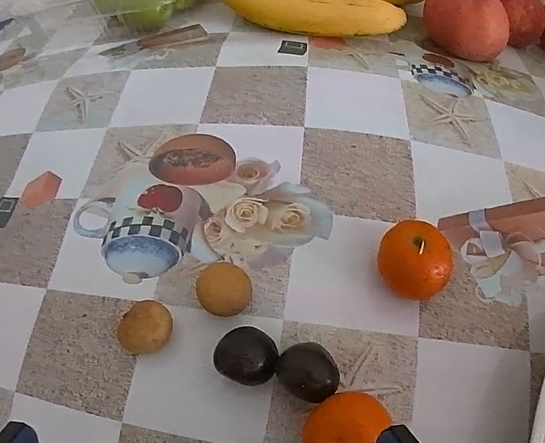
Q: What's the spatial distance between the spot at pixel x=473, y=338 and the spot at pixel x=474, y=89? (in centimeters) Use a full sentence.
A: Between the spot at pixel x=473, y=338 and the spot at pixel x=474, y=89, the distance is 19 cm.
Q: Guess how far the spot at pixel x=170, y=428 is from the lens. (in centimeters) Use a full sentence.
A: The z-distance from the camera to the spot at pixel x=170, y=428 is 16 cm.
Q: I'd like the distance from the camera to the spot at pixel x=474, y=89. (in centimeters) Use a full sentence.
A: From the viewpoint of this photo, the spot at pixel x=474, y=89 is 27 cm away.
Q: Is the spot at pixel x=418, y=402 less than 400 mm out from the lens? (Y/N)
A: Y
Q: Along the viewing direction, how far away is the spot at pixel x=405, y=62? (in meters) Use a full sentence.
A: From the lens, the spot at pixel x=405, y=62 is about 0.29 m away.
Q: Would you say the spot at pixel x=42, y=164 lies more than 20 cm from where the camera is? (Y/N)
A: Y
